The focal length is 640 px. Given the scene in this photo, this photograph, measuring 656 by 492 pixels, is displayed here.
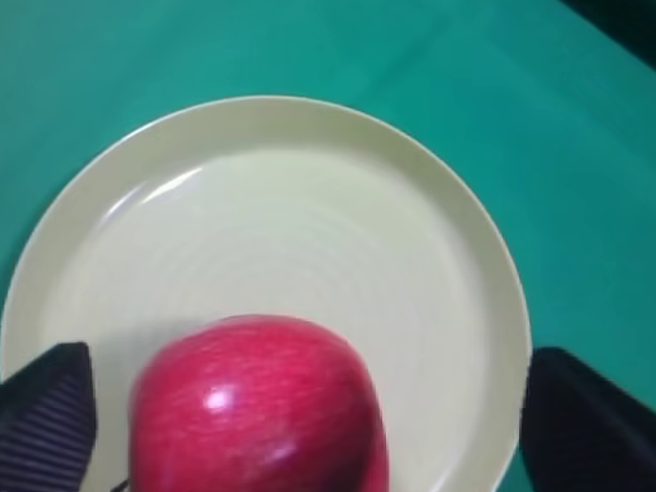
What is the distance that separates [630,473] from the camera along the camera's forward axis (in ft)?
0.28

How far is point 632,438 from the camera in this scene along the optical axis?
0.09m

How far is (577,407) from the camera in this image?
99 millimetres

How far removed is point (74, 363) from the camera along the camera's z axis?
0.348ft

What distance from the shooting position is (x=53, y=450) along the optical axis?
0.10 meters

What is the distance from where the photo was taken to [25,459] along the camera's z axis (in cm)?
9.2

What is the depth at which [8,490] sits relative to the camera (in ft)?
0.29

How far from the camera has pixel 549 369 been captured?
109 mm

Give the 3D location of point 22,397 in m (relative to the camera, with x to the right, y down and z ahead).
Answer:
(-0.045, 0.022, 0.093)

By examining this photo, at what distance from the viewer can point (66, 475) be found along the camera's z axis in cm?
10.6
